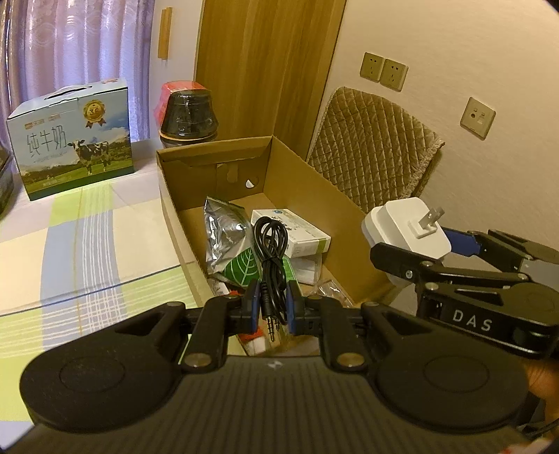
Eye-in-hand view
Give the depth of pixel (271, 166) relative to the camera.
around 0.478 m

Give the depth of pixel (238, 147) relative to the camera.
around 0.425 m

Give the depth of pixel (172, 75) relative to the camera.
around 0.763 m

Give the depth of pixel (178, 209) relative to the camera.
around 0.445 m

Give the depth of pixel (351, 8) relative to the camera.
around 0.646 m

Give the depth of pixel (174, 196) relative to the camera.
around 0.422 m

